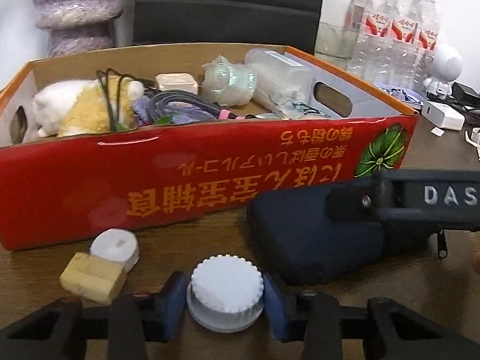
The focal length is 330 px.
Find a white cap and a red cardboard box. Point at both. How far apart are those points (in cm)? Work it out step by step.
White cap: at (224, 292), depth ≈ 14.2 cm
Red cardboard box: at (66, 189), depth ≈ 16.3 cm
Difference in the image plane ≈ 9.8 cm
Depth difference = 16.3 - 14.2 = 2.1 cm
Total distance = √(difference in the image plane² + depth difference²) = √(9.8² + 2.1²) = 10.0 cm
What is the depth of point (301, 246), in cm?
17.4
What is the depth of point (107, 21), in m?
0.38
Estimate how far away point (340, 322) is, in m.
0.08
